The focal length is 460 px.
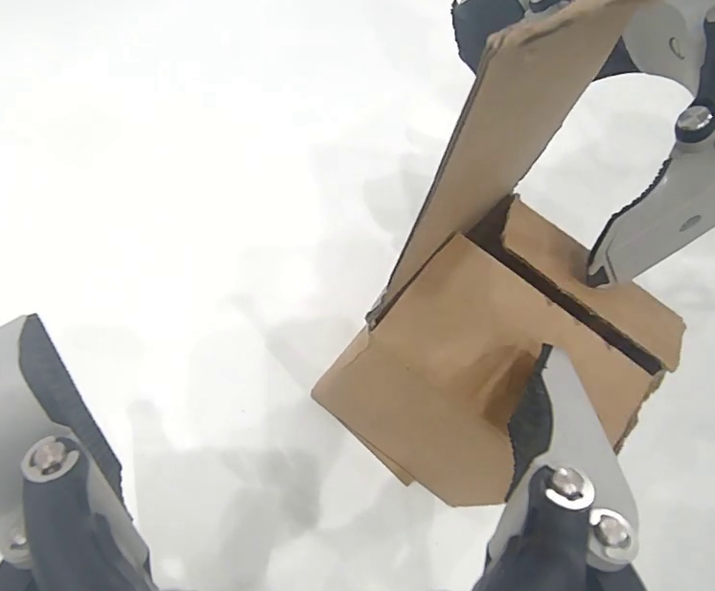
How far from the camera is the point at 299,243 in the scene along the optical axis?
0.756 feet

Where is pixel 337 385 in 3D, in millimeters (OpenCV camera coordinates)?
(-7, 33, 169)

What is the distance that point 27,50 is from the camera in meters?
0.233

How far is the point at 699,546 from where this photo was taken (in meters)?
0.224

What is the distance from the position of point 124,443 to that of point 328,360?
0.093 m

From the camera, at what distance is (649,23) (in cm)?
17.2

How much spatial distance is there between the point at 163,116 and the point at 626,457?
0.970ft

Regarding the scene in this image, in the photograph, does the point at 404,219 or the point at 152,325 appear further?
the point at 404,219

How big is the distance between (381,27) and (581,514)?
1.065 feet

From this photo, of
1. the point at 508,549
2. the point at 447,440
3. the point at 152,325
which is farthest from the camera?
the point at 152,325

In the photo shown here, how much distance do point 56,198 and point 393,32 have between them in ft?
0.782

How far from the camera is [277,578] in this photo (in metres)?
0.167

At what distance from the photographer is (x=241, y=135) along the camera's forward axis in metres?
0.248

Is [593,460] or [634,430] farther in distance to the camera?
[634,430]

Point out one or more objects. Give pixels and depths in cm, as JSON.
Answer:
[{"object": "carton", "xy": [434, 382], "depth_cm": 13.0}]

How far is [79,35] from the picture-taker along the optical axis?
0.810 feet

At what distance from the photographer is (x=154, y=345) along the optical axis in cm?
18.9

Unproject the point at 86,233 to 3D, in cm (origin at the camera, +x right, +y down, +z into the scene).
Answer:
(-12.4, -2.9, 20.1)
